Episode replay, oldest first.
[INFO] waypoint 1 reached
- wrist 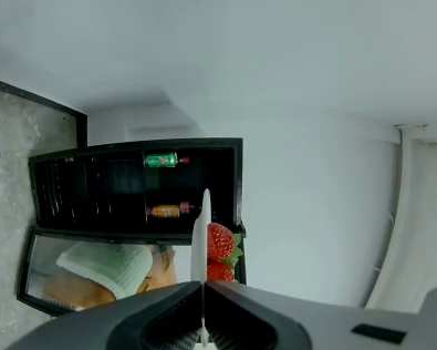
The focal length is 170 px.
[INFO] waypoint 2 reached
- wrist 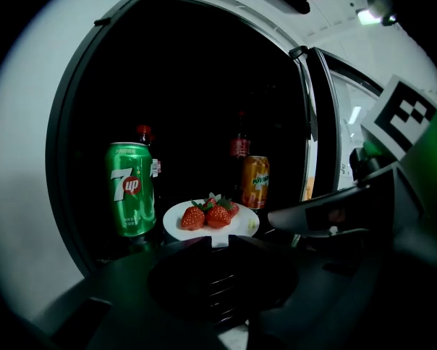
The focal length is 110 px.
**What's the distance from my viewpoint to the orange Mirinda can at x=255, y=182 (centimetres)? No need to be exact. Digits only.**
21

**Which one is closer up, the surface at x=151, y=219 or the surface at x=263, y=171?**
surface at x=151, y=219

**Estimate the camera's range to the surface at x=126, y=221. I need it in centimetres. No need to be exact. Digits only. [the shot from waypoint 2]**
10

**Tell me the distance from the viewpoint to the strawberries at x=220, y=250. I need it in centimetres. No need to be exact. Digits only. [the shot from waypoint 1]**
13

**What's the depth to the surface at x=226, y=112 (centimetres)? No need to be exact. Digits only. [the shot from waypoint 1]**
96

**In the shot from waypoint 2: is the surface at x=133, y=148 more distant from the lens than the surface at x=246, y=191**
nope

